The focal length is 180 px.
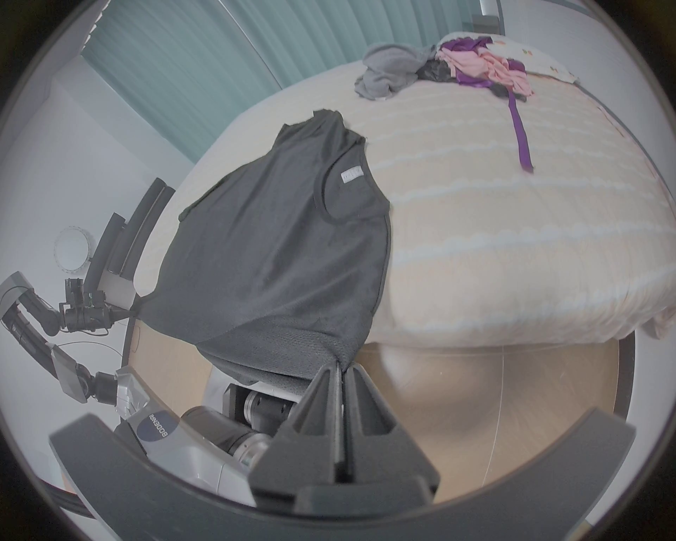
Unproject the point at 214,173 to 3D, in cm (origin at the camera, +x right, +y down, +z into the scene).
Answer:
(-45.5, -36.1, 54.7)

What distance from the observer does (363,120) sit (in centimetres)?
30.7

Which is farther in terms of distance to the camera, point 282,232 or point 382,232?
point 282,232

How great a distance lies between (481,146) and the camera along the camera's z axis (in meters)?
0.187

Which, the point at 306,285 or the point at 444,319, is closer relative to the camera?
the point at 444,319

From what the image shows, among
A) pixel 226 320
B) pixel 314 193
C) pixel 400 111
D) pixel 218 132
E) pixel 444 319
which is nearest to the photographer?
pixel 444 319

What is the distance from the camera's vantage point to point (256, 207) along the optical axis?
0.304 m

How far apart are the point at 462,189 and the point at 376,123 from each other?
22.9cm

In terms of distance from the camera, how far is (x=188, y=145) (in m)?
1.686

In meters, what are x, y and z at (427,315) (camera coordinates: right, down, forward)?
(0.084, 0.041, 0.157)

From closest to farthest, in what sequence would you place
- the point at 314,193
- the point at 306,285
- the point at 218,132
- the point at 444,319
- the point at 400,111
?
the point at 444,319 < the point at 306,285 < the point at 314,193 < the point at 400,111 < the point at 218,132

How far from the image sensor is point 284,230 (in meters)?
0.237

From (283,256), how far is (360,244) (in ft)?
0.313

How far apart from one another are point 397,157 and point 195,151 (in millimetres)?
2920

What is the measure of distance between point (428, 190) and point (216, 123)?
2.475m

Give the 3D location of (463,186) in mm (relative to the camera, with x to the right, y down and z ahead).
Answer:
(149, -99, 178)

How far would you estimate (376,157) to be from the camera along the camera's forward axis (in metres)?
0.249

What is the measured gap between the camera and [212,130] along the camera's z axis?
153.4cm

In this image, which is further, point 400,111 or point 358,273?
point 400,111

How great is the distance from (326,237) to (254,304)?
0.120 m

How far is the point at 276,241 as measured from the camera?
235 mm

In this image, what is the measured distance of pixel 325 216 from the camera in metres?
0.230

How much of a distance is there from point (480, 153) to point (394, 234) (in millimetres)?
183
